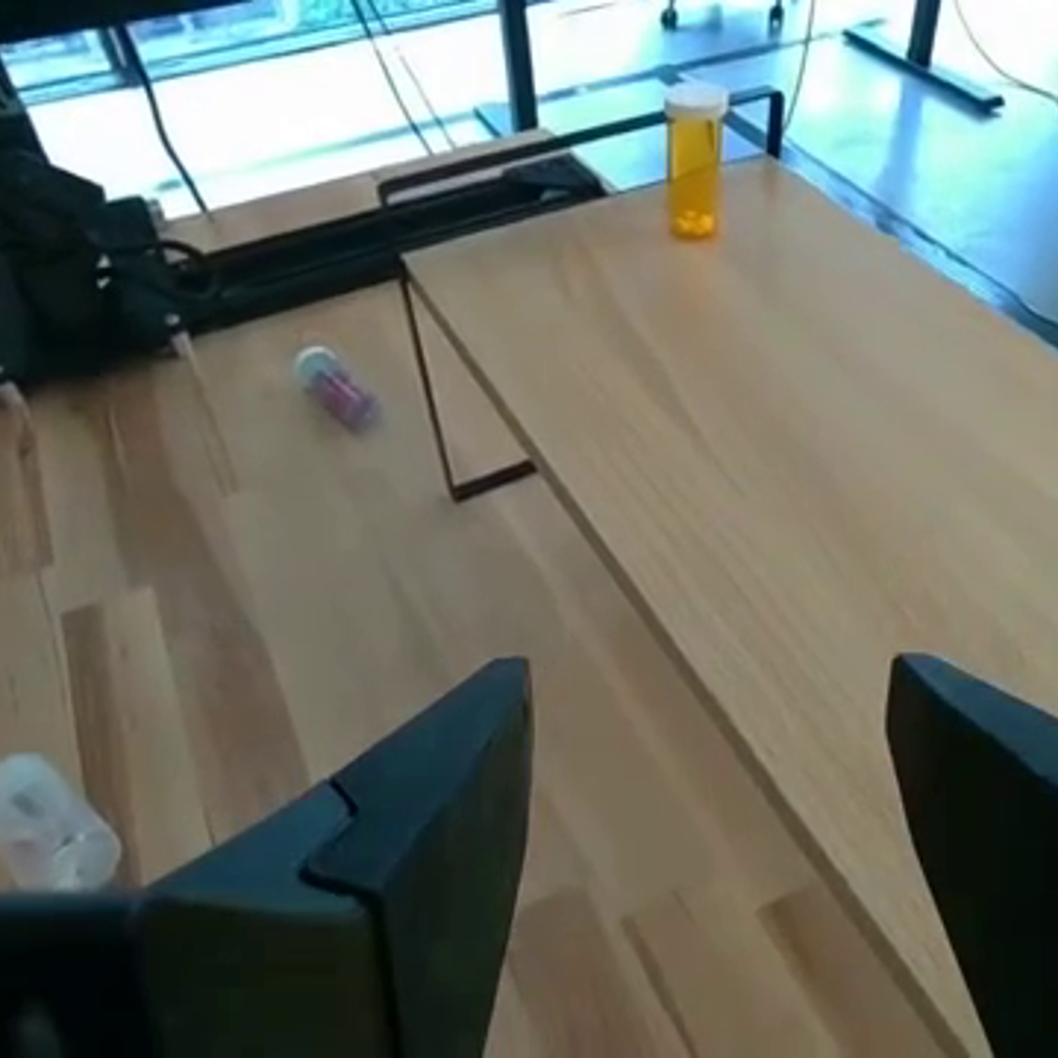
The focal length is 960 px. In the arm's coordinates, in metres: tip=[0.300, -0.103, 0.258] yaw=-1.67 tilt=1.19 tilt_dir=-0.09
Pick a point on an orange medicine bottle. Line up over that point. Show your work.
Orange medicine bottle: at (697, 101)
Where the gripper would land: below the image
Offset right in the image ≈ 0.014 m
Offset up in the image ≈ 0.336 m
Image right, in the arm's axes = (cos(yaw), sin(yaw)) = (cos(-1.67), sin(-1.67)) = (-0.099, -0.995)
Image up, in the arm's axes = (-sin(yaw), cos(yaw)) = (0.995, -0.099)
Move = offset right × image right + offset up × image up = 0.014 × (-0.099, -0.995) + 0.336 × (0.995, -0.099) = (0.333, -0.047) m
New position = tip + move = (0.300, -0.103) + (0.333, -0.047) = (0.633, -0.150) m
Distance to move = √(0.333² + (-0.047)²) = 0.336 m
Lined up to begin with (within 0.02 m)? 0.336 ≥ 0.02, so no
